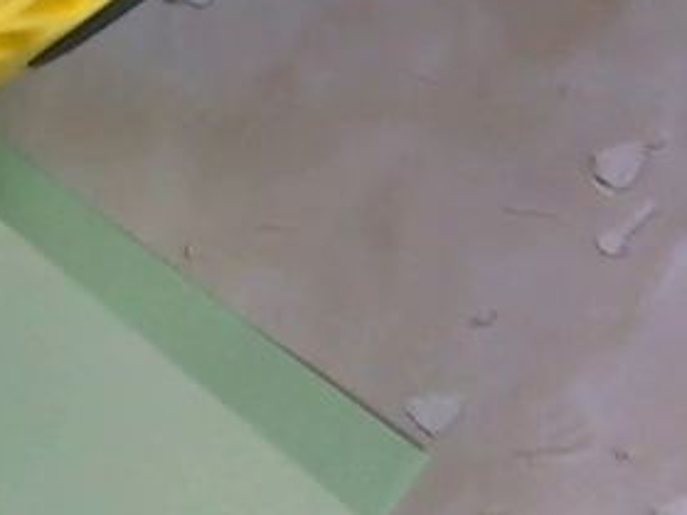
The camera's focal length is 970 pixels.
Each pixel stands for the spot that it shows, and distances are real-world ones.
* **the spot at (459,415)–the spot at (161,213) distance:** 2.2 inches
* **depth to the spot at (55,203):** 6.0 inches
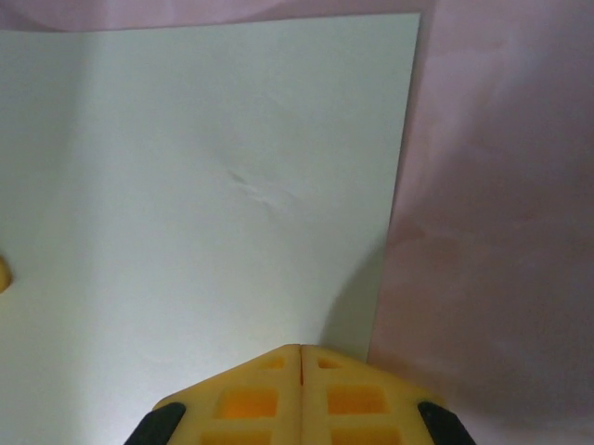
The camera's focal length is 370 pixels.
* **the spot at (376,110)–the spot at (52,44) distance:** 4.7 inches
* **depth to the spot at (201,391):** 2.7 inches
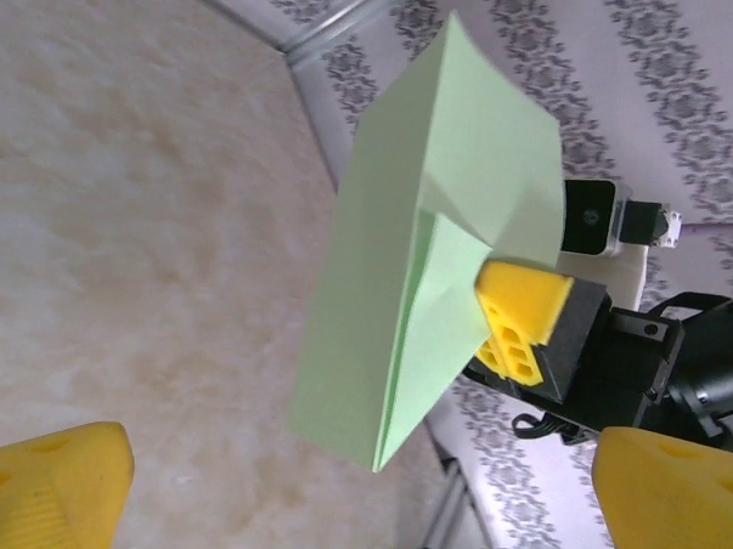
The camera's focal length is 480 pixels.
* **the spot at (45,351)–the spot at (24,482) distance:** 9.6 inches
* **depth to the spot at (405,292):** 7.0 inches
